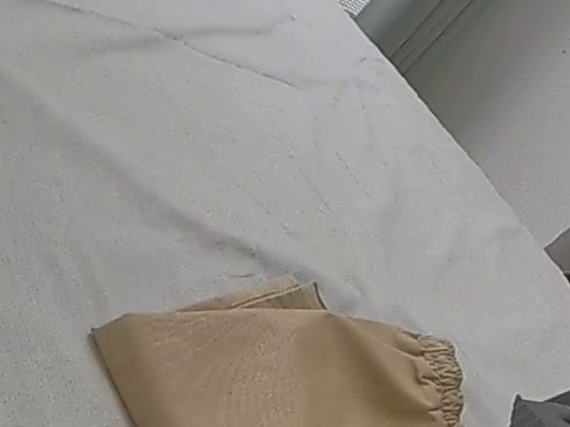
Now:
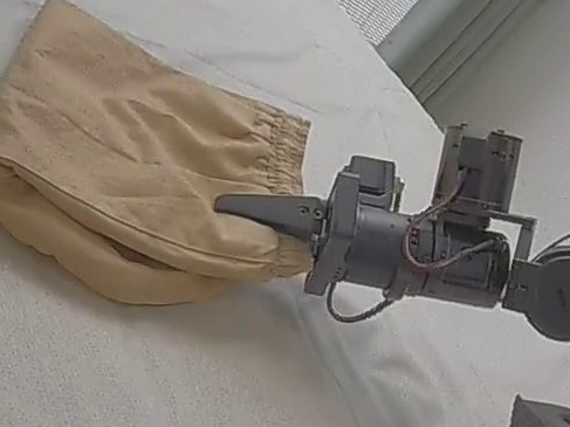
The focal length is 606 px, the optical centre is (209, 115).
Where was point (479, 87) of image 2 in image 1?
[459, 52]
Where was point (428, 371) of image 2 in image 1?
hidden
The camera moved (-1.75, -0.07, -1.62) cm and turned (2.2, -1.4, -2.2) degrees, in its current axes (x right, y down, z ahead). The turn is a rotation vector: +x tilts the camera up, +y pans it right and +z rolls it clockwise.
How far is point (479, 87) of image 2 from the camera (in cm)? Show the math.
Same point in image 1: (459, 52)
Lens distortion: too large to triangulate
Depth by eye ≈ 205.2 cm
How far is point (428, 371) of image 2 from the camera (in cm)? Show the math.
Same point in image 1: hidden, so can't triangulate
Depth by eye ≈ 50.3 cm
